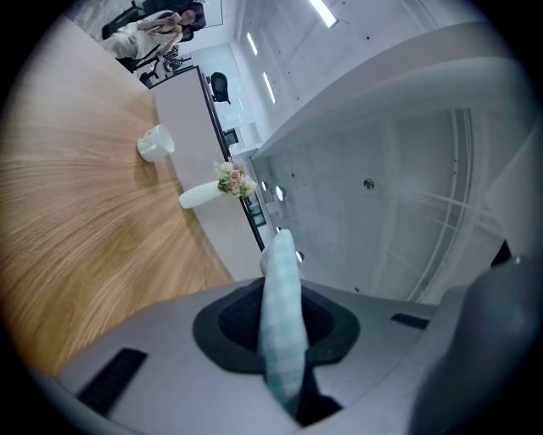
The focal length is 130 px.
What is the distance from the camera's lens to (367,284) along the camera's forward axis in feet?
9.445

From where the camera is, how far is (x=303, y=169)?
4.100 m

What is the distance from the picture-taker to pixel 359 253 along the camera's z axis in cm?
300.3

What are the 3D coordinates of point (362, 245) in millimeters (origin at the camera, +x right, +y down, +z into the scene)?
(2304, 809, 2849)

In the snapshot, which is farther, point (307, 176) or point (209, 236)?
point (307, 176)

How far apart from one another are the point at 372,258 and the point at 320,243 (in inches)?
83.11

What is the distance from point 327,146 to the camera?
2848 millimetres

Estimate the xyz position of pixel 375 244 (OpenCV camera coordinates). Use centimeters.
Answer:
(237.7, 69.2, 246.9)

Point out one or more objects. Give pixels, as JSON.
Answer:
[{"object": "pouch fabric", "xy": [282, 324]}]

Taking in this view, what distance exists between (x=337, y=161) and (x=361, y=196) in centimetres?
100.7

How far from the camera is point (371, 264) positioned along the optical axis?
2.683 m

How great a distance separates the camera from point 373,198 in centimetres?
224.0

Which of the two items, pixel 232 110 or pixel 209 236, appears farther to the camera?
pixel 232 110

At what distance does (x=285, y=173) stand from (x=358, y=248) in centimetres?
384.8

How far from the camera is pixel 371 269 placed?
8.884ft

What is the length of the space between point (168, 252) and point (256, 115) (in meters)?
5.479

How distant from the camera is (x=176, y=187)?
17.69 inches
